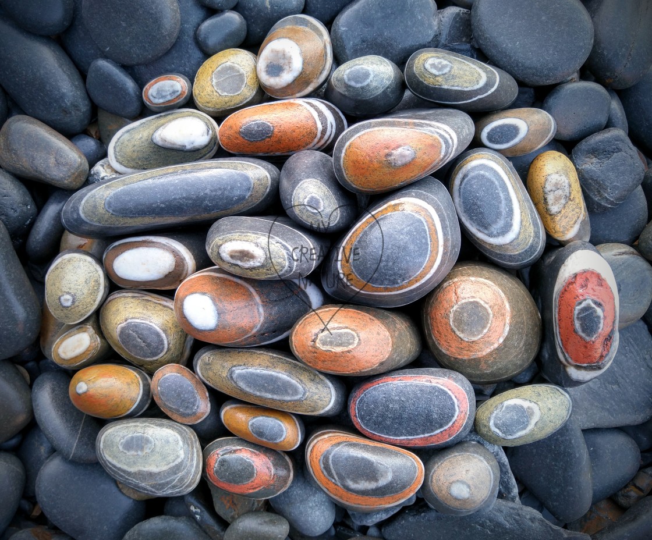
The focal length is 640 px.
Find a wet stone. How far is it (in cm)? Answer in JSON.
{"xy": [270, 380], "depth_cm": 31.9}
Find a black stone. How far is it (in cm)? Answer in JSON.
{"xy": [63, 419], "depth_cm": 35.4}
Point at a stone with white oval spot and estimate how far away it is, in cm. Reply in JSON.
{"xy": [151, 456], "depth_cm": 33.5}
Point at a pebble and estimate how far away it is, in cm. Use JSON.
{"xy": [165, 198], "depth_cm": 31.7}
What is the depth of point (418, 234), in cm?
30.0
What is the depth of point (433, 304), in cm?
32.3
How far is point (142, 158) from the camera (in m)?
0.357
